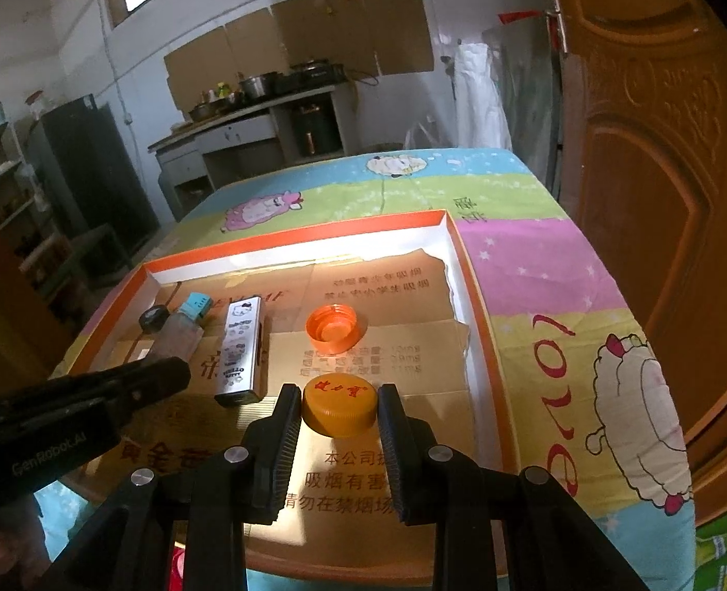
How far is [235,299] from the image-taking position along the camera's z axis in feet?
0.80

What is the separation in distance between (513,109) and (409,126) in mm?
729

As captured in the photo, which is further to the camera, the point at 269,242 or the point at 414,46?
the point at 414,46

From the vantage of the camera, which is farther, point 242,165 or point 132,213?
point 132,213

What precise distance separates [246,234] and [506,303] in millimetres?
281

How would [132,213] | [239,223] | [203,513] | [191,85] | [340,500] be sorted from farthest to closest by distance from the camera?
[132,213] → [191,85] → [239,223] → [340,500] → [203,513]

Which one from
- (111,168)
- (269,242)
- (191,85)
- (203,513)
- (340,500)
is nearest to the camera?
(203,513)

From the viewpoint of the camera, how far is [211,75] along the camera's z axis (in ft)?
5.31

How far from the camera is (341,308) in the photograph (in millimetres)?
186

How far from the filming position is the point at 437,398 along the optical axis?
0.15m

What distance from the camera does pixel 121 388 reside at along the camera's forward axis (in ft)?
0.33

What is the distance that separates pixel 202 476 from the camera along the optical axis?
2.43 inches

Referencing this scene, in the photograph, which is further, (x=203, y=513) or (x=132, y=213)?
(x=132, y=213)

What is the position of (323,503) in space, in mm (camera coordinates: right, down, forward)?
(-16, 92, 119)

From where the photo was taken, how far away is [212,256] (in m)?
0.27

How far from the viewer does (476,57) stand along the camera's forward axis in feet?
2.95

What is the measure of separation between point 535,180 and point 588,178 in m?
0.50

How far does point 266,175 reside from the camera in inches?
20.83

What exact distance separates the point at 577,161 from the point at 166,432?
101.4 centimetres

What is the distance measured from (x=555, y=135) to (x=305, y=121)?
119.5cm

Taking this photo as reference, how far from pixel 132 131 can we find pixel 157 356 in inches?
113.39

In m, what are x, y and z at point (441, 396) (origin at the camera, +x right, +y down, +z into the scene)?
(0.039, 0.050, 0.150)

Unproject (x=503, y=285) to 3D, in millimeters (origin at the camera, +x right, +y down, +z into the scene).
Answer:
(98, -8, 209)
